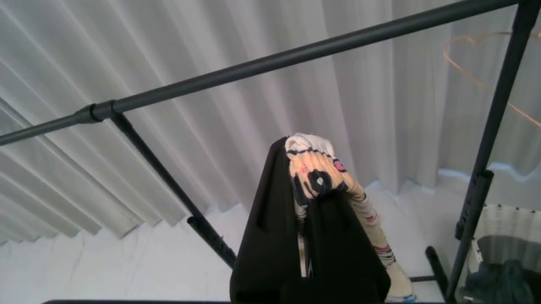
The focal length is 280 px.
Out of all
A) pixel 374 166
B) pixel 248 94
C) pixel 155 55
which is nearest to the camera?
pixel 155 55

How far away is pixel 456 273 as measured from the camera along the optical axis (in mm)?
887

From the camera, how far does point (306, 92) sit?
45.69 inches

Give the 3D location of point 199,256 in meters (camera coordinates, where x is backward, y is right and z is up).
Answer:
(-1.556, -0.397, -0.582)

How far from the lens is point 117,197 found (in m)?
1.62

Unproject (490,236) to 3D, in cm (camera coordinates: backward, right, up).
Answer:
(-90.0, 73.6, -27.1)

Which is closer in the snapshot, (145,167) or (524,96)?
(524,96)

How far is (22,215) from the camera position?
1860 mm

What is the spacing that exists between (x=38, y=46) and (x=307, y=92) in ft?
3.44

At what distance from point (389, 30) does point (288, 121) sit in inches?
33.58

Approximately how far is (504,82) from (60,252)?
250.3 cm

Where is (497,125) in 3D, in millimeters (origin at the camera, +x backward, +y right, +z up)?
(-509, 429, 55)

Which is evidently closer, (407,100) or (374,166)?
(407,100)

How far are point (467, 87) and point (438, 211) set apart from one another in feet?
1.97

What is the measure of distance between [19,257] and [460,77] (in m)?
2.94

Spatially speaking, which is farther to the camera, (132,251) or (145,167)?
(132,251)

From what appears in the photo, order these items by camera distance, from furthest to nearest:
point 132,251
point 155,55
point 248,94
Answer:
point 132,251 > point 248,94 > point 155,55

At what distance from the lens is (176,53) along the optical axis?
1.03 m

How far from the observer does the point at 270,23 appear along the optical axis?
3.118 ft

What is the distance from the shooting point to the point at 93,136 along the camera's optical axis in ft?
4.32

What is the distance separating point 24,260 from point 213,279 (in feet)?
5.17

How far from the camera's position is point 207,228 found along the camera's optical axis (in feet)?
2.69

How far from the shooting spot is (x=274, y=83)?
1.11 meters
